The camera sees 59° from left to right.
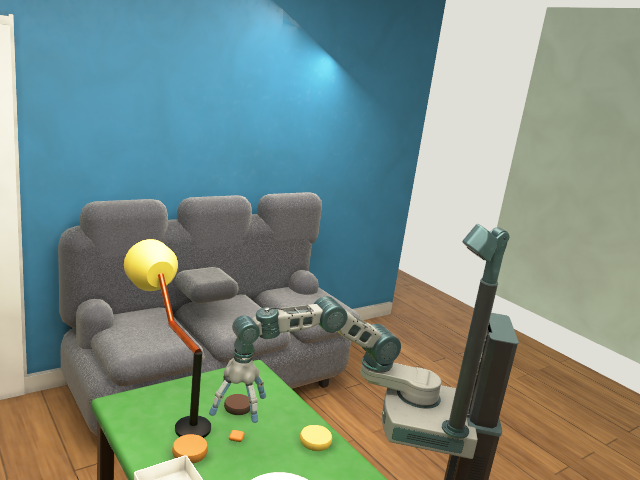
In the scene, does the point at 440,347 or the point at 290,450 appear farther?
the point at 440,347

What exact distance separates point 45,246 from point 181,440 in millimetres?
1774

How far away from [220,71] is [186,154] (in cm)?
53.1

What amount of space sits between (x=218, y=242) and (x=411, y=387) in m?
1.833

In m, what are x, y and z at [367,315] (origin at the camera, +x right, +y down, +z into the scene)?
(0.399, 0.634, 4.784)

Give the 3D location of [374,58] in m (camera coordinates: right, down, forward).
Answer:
(0.383, -1.276, 4.007)

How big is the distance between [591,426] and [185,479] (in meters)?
2.970

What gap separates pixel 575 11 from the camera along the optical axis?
482.0 centimetres

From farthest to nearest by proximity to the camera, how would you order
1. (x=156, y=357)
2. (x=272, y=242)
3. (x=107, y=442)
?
(x=272, y=242) → (x=156, y=357) → (x=107, y=442)

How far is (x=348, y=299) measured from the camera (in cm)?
463.2

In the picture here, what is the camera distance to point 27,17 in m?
2.722

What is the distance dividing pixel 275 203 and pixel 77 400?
5.253ft

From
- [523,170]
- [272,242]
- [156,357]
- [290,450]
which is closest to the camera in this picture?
[290,450]

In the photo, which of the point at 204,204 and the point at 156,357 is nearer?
the point at 156,357

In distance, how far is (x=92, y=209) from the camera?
118.20 inches

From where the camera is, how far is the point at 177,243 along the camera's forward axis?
10.865ft

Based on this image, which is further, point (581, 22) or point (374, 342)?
point (581, 22)

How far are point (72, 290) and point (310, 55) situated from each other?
2.041 m

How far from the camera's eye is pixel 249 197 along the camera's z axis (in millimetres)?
3770

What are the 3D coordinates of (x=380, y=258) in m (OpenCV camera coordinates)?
(0.499, 0.153, 4.699)

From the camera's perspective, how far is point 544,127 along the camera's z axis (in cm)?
513.8

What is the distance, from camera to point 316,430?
1.954 metres

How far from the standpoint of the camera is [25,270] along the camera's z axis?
121.51 inches
